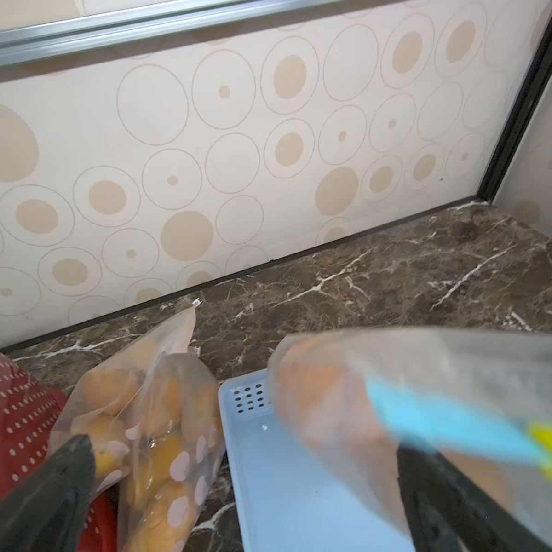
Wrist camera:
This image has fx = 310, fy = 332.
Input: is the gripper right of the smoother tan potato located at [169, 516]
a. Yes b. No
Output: a
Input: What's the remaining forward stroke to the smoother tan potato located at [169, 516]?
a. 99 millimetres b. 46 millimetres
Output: a
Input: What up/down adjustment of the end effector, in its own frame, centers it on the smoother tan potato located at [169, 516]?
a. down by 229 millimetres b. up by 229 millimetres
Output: a
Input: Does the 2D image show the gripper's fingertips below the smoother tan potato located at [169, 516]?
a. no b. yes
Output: a
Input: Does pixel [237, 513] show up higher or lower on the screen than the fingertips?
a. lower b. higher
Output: a
